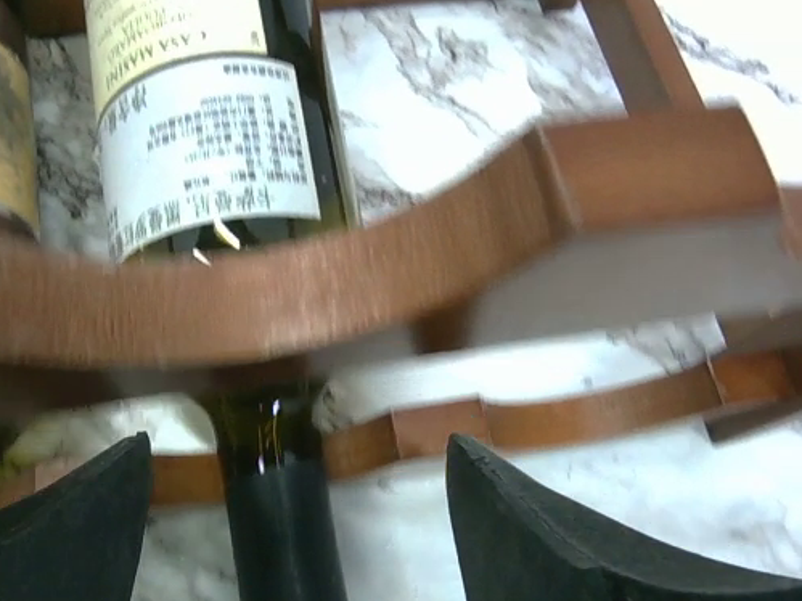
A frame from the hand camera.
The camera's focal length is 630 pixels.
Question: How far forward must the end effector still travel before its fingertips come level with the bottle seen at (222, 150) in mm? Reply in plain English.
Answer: 60 millimetres from the fingertips.

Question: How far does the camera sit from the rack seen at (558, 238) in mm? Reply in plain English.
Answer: Close to 68 millimetres.

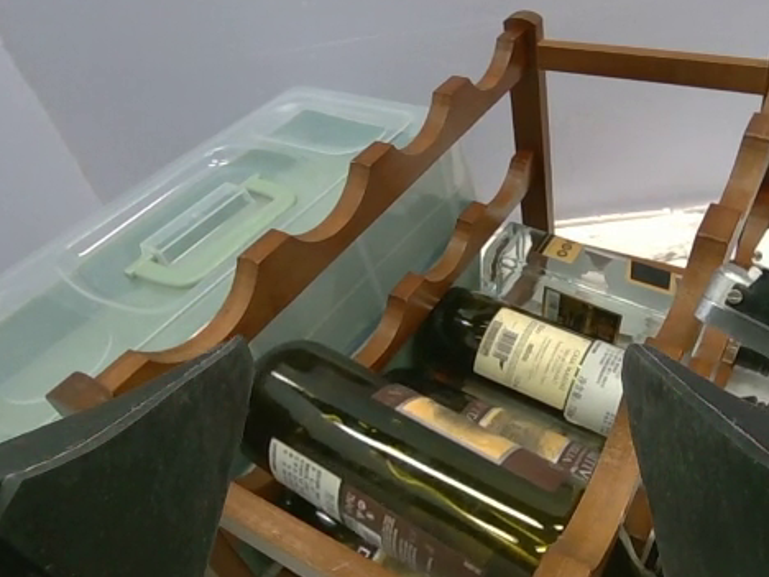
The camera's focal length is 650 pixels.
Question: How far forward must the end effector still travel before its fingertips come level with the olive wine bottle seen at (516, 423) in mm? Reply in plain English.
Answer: 127 millimetres from the fingertips.

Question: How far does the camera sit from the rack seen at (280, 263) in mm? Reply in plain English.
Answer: Close to 343 millimetres.

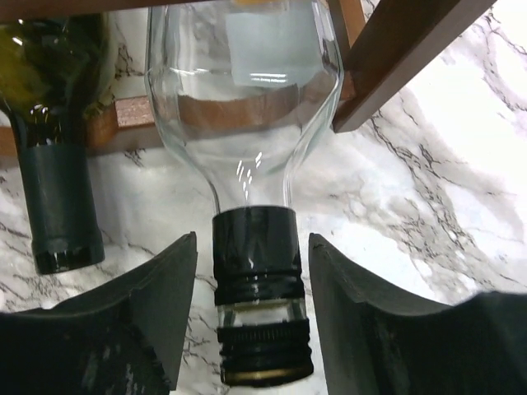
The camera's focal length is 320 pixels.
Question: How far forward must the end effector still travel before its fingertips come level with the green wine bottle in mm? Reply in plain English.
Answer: 58 millimetres from the fingertips.

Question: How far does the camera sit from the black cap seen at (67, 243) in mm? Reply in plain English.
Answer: Close to 146 millimetres.

